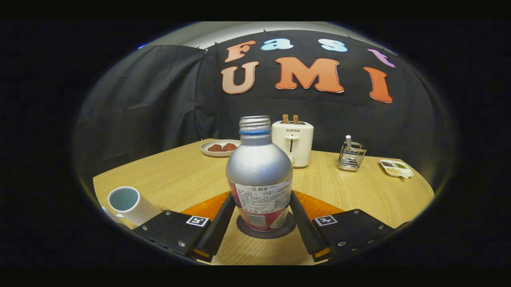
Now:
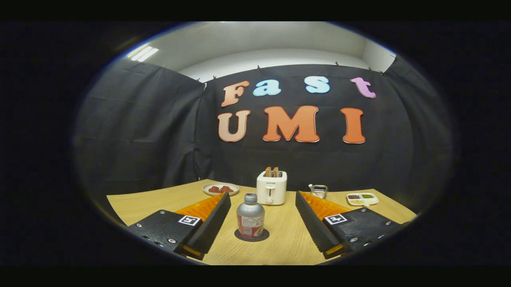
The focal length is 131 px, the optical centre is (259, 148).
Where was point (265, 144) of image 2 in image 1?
[278, 93]
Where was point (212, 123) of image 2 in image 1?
[215, 79]
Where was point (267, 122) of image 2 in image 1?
[280, 70]
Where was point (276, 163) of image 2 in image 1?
[293, 117]
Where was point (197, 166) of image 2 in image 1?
[199, 126]
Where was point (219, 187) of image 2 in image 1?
[222, 145]
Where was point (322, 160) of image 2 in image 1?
[347, 116]
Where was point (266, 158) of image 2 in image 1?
[280, 108]
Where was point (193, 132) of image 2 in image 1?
[195, 91]
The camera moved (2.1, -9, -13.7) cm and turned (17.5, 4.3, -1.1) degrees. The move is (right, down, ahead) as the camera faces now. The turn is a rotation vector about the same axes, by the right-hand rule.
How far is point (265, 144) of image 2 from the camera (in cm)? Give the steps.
Match in image 1: (278, 93)
Lens distortion: too large to triangulate
Depth ≈ 87.6 cm
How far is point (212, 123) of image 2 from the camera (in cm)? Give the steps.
Match in image 1: (215, 79)
Lens distortion: too large to triangulate
Depth ≈ 107.5 cm
